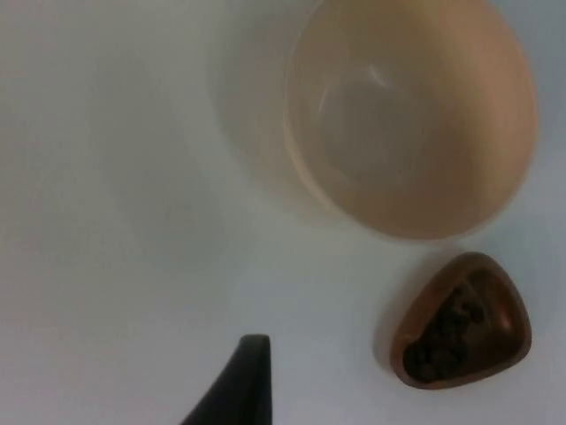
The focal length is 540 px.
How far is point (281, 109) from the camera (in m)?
0.332
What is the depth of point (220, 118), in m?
0.323
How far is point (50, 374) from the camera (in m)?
0.291
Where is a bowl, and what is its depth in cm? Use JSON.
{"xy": [410, 115], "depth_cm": 34.6}
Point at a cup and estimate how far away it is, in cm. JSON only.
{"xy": [459, 331], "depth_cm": 33.4}
